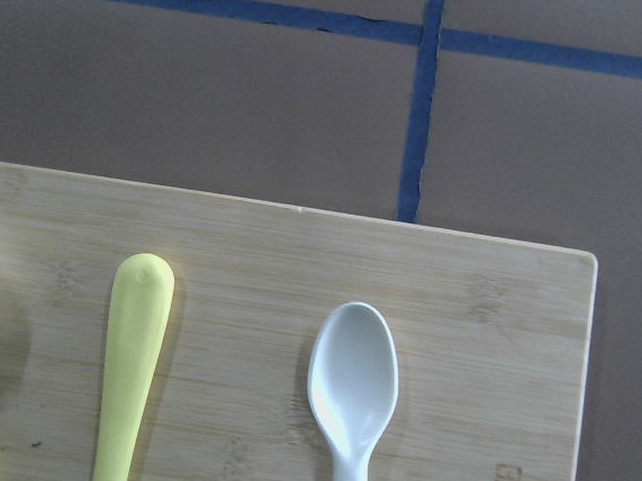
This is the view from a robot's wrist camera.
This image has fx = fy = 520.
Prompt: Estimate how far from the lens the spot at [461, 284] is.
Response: about 208 millimeters

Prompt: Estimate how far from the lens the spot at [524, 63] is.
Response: about 230 millimeters

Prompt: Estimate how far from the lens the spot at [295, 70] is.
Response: about 229 millimeters

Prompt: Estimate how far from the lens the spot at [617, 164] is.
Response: about 225 millimeters

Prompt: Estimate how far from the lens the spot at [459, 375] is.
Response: about 204 millimeters

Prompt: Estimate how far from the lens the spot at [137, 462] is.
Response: about 201 millimeters

